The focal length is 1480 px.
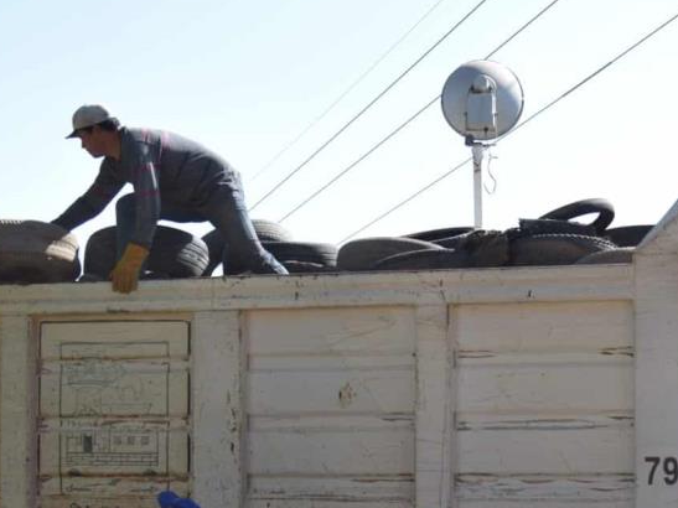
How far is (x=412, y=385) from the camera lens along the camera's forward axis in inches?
234

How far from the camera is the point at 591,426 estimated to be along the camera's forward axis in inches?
225

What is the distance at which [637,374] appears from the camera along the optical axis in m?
5.65

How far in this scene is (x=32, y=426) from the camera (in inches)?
254

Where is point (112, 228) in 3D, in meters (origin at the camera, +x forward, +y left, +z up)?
(7.07, 1.07, 0.12)

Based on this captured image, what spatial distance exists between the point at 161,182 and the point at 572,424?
2411mm

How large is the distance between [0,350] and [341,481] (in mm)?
1654

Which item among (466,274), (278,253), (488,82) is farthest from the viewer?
(488,82)

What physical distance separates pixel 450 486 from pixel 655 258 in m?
1.20

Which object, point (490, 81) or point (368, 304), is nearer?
point (368, 304)

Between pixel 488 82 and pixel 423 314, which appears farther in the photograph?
pixel 488 82

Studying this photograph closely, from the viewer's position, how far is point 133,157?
22.4 feet

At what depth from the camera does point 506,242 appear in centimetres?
631

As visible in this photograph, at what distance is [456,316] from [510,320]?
0.22 meters

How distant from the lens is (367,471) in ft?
19.6

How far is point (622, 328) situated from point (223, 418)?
5.53 feet

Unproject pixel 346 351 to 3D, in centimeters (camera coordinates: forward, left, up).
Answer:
(606, -3, -40)

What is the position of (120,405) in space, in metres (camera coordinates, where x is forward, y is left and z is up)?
(6.34, 0.93, -0.65)

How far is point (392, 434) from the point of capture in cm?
596

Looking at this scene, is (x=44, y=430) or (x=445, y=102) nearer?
(x=44, y=430)

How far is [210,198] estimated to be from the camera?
23.3 feet

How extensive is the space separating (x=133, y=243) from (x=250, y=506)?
124cm

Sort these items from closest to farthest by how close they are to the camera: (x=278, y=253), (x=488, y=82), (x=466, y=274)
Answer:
(x=466, y=274), (x=278, y=253), (x=488, y=82)
